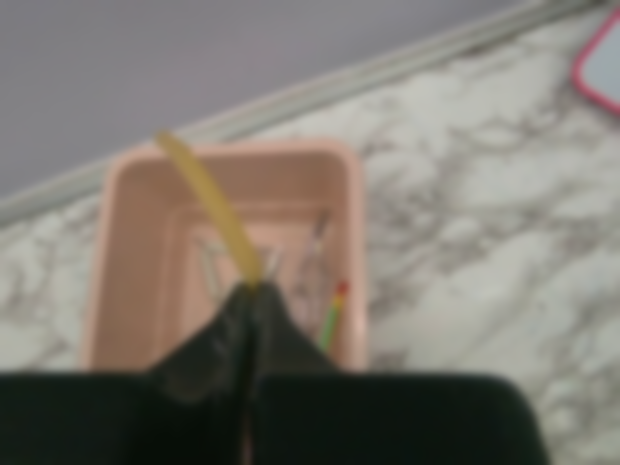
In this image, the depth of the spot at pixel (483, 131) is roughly 0.51 m.
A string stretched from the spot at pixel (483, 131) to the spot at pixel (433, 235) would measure 0.13 m.
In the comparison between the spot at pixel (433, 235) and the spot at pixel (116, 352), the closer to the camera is the spot at pixel (116, 352).
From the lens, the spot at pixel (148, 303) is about 0.42 m away.
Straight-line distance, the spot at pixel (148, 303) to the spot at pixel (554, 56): 0.51 m.
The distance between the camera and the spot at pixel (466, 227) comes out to 0.48 m.
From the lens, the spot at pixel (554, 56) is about 0.53 m away.
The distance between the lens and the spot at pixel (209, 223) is 0.50 m.
